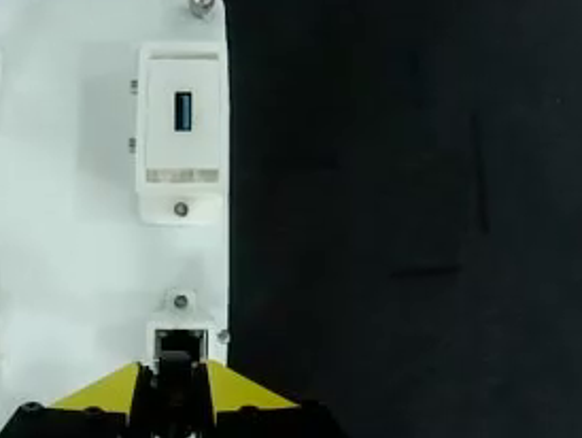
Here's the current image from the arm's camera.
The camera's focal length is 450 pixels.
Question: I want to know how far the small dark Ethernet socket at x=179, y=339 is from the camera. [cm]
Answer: 13.5 cm, roughly.

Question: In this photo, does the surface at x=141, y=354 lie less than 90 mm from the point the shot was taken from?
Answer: no

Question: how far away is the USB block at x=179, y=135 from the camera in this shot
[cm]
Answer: Estimated at 13.4 cm.

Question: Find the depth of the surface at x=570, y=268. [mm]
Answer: About 208 mm from the camera.

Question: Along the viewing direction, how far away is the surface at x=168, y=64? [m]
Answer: It's about 0.135 m away.

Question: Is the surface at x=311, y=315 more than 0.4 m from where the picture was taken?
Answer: no

